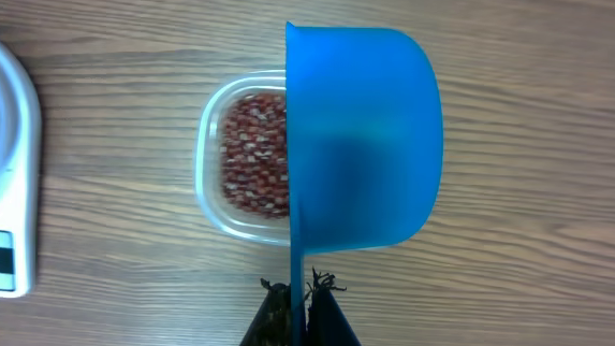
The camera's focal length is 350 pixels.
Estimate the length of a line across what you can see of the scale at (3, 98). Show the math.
True size ≈ 20.5 cm
Edge pixels: (4, 47), (4, 297)
Apparent size = 297 - 47 = 250 px
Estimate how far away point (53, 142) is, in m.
0.296
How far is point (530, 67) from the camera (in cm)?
31.3
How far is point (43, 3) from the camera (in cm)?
28.4
